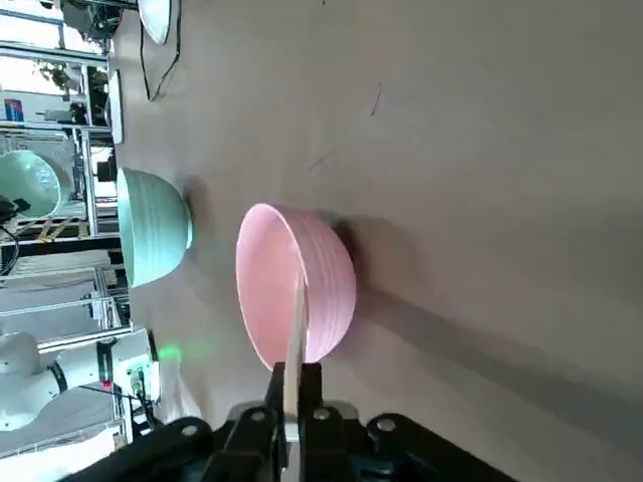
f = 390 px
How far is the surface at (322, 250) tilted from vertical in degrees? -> about 17 degrees
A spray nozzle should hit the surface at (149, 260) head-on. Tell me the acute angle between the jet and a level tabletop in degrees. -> about 17 degrees
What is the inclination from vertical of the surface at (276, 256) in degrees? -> about 31 degrees
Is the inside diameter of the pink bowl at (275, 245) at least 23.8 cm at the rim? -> no
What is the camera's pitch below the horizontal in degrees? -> about 32 degrees
